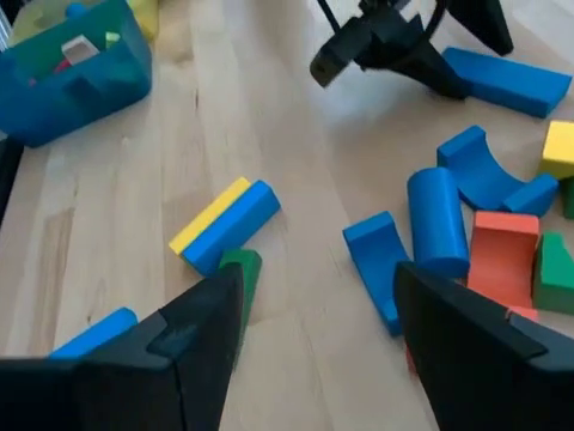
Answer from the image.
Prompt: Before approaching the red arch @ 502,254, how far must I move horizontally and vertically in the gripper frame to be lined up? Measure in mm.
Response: right 106, down 35

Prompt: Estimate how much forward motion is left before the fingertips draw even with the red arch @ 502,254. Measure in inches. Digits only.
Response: 3.4

